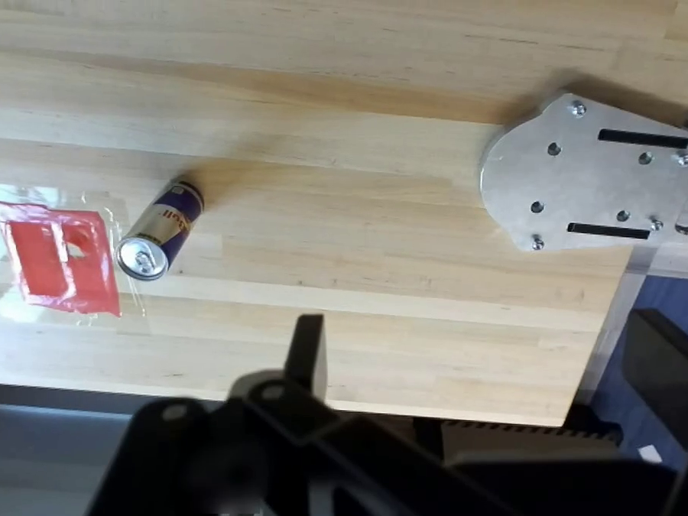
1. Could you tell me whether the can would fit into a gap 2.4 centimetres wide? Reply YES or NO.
NO
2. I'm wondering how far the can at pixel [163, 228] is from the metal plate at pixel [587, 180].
44.9 centimetres
